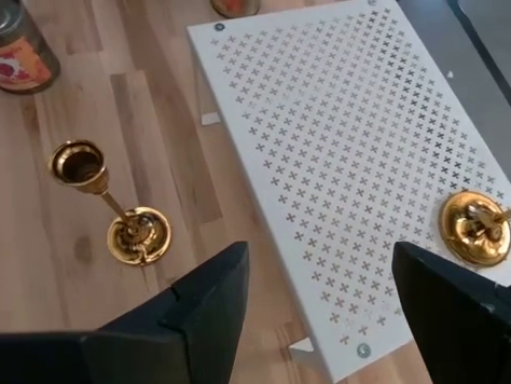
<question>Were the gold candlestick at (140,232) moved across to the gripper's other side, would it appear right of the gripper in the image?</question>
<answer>Yes</answer>
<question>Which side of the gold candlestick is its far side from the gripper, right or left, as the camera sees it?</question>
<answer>Left</answer>
